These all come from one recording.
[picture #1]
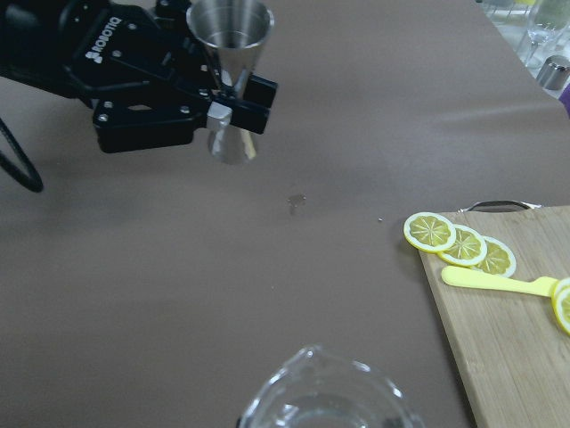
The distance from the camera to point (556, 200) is fifty-five centimetres.
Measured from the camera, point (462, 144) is sixty-one centimetres away.
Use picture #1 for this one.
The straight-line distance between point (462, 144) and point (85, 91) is fifty-two centimetres.
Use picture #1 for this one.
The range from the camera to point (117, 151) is twenty-eight centimetres.
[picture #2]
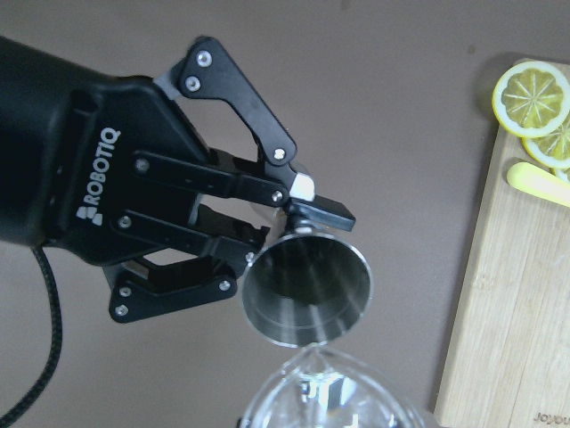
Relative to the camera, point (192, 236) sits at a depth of seventeen centimetres.
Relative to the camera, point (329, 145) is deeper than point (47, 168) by twenty-one centimetres.
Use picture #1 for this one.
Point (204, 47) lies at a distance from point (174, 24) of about four centimetres.
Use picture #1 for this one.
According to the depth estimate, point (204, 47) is twenty-nine centimetres from the camera.
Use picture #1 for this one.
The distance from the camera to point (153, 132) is twenty-eight centimetres.
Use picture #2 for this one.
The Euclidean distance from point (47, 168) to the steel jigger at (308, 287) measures twelve centimetres.
